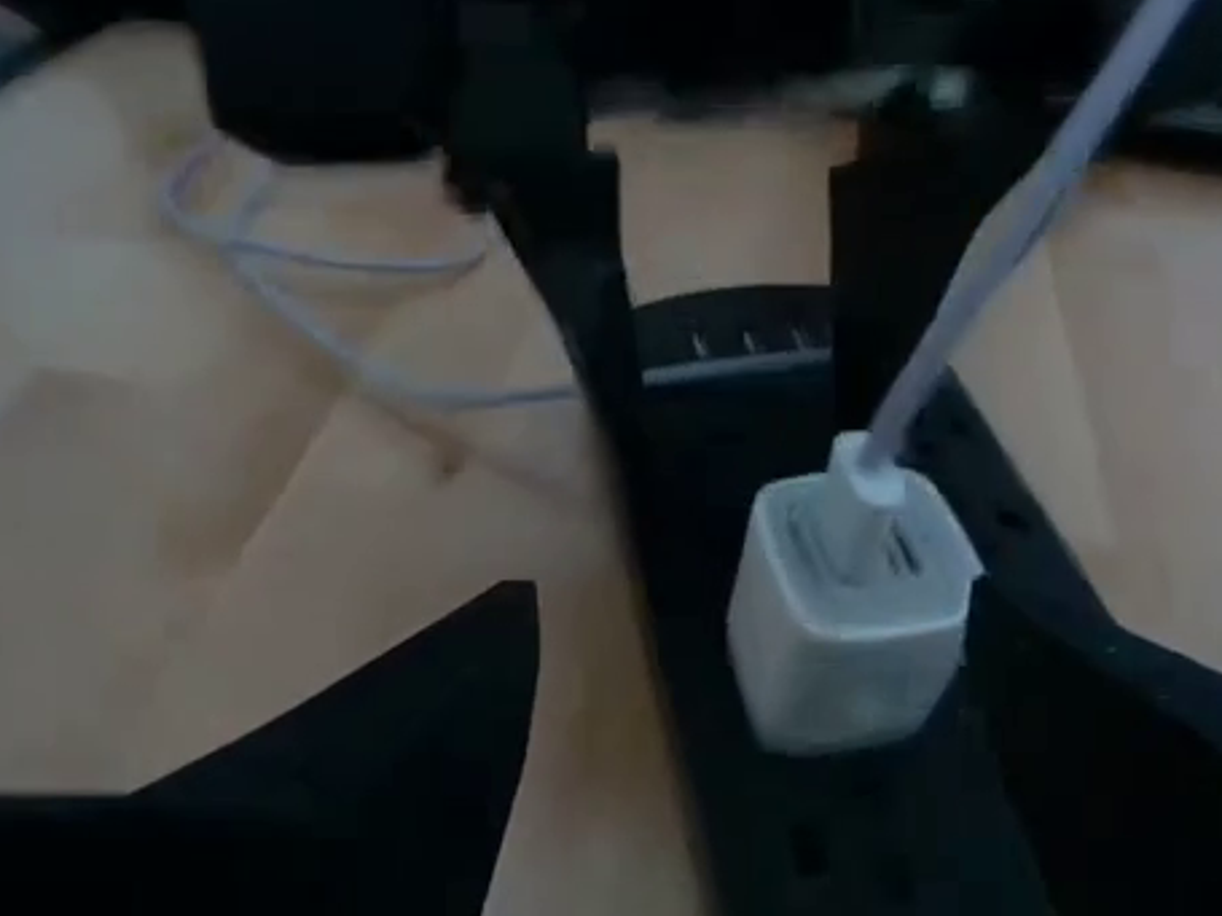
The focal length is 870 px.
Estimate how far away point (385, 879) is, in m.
0.063
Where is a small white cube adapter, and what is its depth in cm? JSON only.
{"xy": [858, 573], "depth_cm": 14.5}
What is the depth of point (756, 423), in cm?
21.9
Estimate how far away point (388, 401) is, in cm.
24.9
